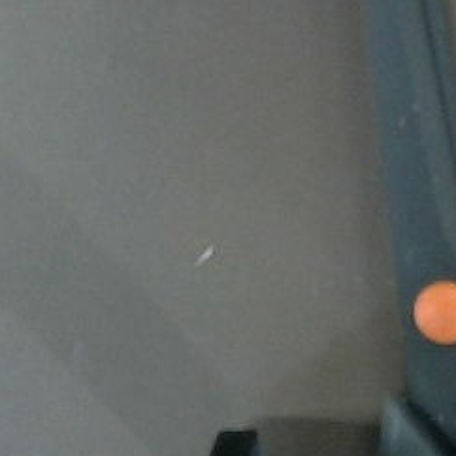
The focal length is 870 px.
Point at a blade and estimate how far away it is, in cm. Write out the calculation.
Position in the image: (455, 383)
Edges: (379, 123), (454, 112)
Size in pixels = √((454 - 379)² + (123 - 112)²) = 76 px
Physical size ≈ 1.2 cm
Distance = focal length · physical size / size in pixels = 870 · 1.2 / 76 = 13.7 cm
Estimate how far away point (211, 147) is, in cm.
14.8
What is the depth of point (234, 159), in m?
0.148
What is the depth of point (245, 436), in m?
0.153
